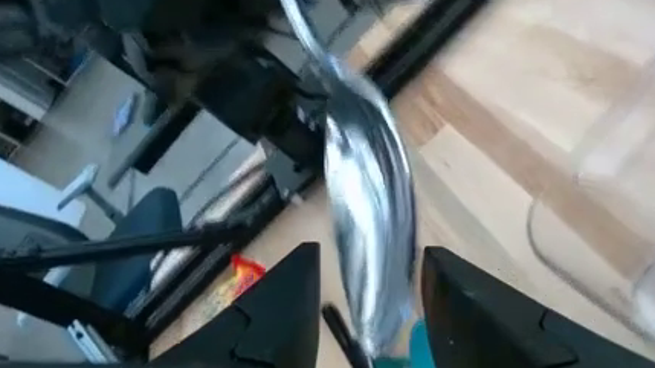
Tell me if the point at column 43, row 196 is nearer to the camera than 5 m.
yes
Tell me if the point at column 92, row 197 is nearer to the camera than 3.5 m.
yes
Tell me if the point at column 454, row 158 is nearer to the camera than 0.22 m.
no
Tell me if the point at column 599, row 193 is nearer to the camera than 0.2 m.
no
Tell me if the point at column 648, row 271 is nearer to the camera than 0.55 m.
yes
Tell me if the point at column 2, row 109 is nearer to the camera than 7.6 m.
yes
